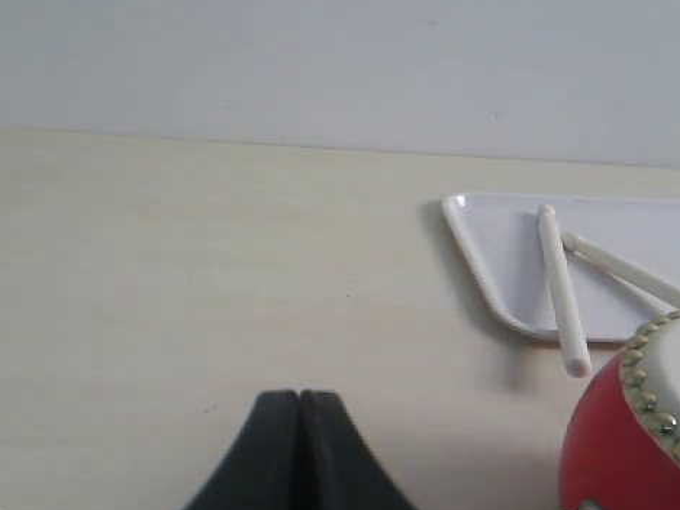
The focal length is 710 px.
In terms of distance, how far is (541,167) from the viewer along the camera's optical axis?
0.700 meters

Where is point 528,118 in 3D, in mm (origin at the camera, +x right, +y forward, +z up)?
(179, 696, 131)

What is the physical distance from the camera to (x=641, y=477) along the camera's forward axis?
0.260 m

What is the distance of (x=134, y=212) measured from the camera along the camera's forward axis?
544 mm

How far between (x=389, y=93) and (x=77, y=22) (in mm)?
286

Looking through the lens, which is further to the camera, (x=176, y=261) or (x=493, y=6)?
(x=493, y=6)

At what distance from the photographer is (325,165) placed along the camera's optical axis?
65.4 cm

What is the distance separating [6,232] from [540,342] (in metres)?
0.373

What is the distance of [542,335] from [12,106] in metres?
0.510

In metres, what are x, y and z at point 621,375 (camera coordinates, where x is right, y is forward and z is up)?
(0.108, 0.284, -0.047)

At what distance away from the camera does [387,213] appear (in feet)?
1.919

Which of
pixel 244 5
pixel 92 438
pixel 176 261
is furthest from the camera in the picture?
pixel 244 5

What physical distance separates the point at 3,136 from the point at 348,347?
16.13 inches

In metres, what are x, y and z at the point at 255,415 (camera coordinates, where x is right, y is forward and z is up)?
(-0.012, 0.104, -0.023)

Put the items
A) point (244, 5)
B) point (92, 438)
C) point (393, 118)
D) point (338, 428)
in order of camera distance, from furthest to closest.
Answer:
1. point (393, 118)
2. point (244, 5)
3. point (92, 438)
4. point (338, 428)

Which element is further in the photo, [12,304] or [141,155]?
[141,155]

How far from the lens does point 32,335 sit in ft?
1.346

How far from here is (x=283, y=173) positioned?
630 millimetres

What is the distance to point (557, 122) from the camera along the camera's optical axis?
2.297 ft

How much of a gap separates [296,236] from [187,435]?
21.4 cm

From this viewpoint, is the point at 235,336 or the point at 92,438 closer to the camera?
the point at 92,438

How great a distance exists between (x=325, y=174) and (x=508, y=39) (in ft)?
0.667

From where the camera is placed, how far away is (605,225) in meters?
0.597
